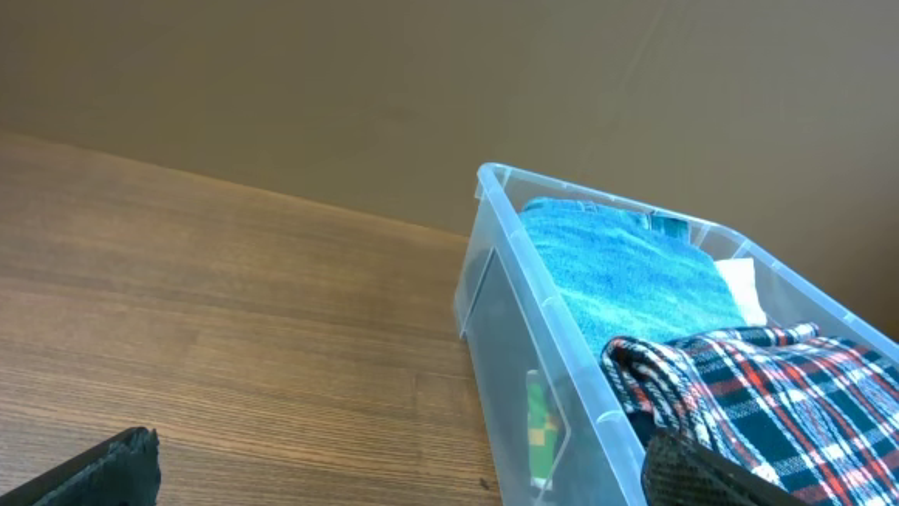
How deep is the container at (500, 311) relative to the fingertips, in the gripper's pointing direction?
Answer:
Approximately 240 millimetres.
Is the container at (500, 311) further left than the gripper is?
Answer:
No.
